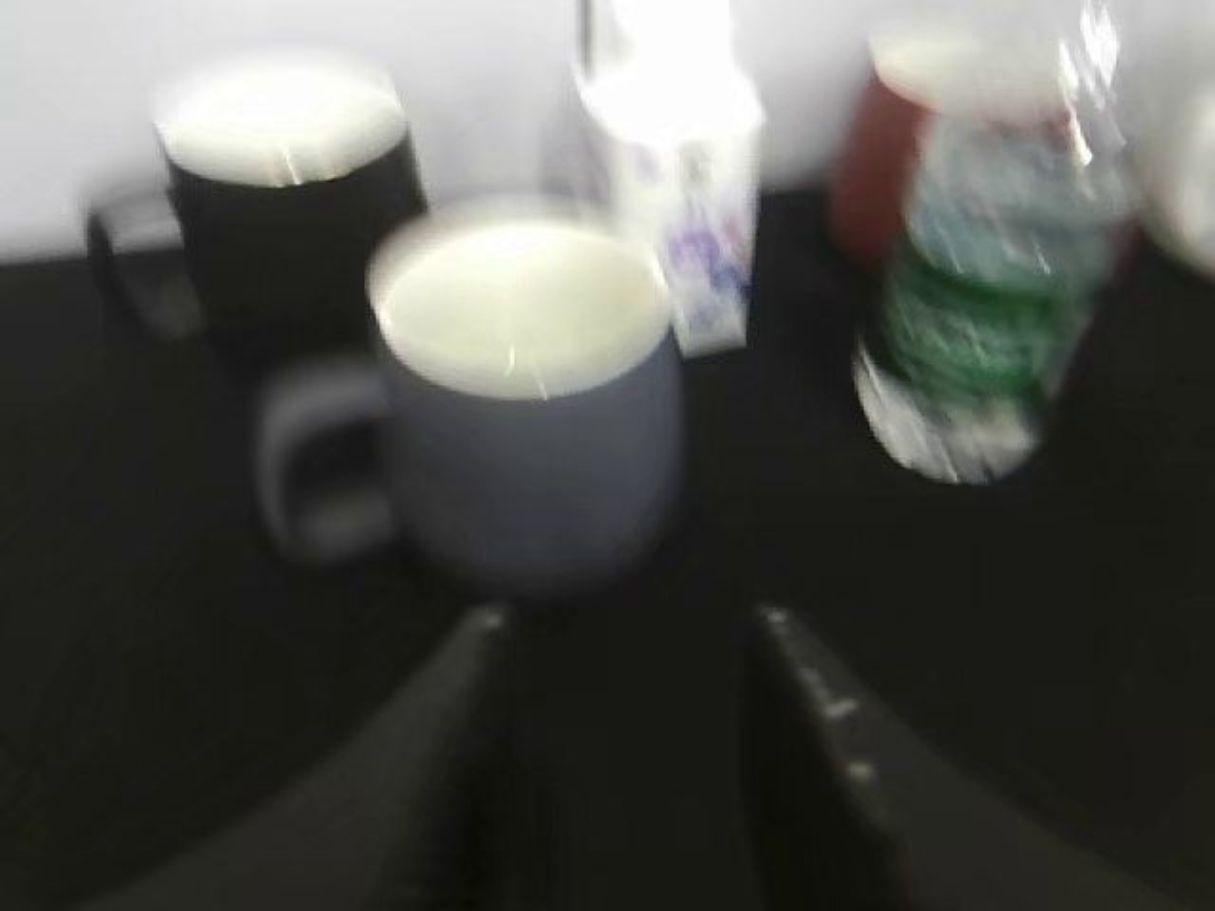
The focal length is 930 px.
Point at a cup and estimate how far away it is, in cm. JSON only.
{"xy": [521, 399], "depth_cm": 22.1}
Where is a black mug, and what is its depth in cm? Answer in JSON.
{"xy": [272, 289], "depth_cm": 31.1}
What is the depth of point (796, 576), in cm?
27.1
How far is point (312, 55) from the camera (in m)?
0.378
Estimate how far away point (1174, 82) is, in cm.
48.4
